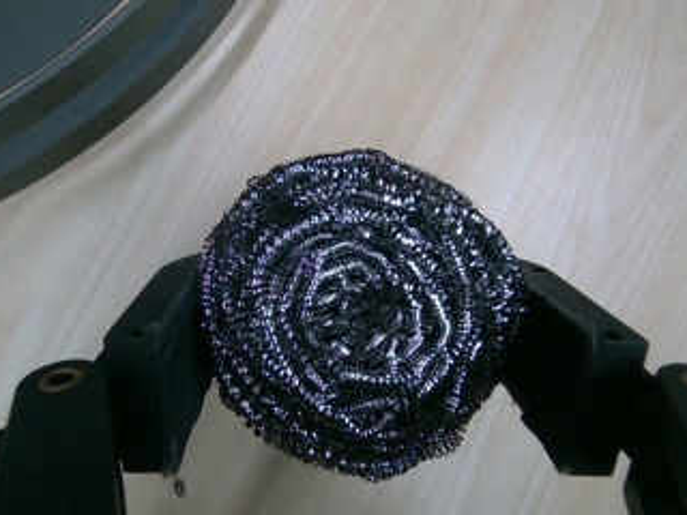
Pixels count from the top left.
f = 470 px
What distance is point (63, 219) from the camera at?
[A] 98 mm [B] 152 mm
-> [B]
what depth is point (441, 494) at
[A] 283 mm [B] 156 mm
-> [B]
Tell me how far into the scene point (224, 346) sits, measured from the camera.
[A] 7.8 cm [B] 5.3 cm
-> [A]
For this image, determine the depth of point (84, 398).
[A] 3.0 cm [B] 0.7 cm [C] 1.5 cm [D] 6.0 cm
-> [D]
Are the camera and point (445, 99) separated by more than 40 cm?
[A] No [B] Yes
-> [A]
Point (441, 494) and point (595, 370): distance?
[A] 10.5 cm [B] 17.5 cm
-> [A]
